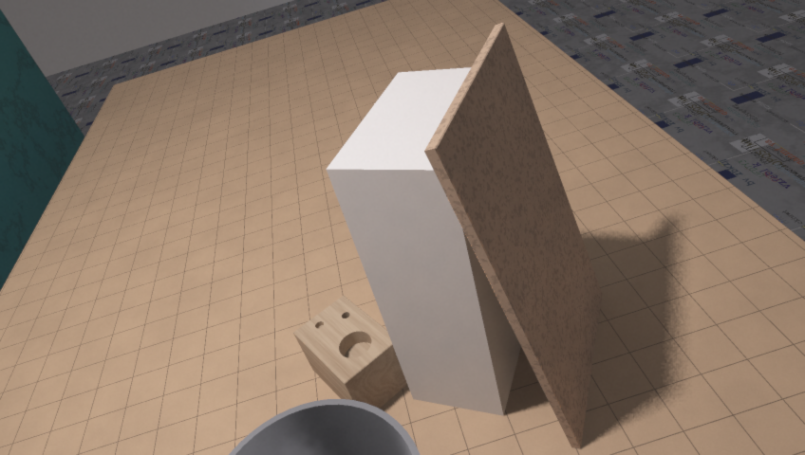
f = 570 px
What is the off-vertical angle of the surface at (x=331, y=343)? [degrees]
Around 90 degrees.
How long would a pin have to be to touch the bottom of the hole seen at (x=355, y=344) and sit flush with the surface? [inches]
Around 0.5in.
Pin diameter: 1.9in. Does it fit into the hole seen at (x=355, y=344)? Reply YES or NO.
NO.
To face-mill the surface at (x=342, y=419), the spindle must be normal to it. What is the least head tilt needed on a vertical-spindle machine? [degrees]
Around 88 degrees.
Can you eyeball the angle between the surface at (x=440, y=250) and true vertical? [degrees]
Around 0 degrees.
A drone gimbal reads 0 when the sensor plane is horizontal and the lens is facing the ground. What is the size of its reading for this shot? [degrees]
Around 53 degrees.
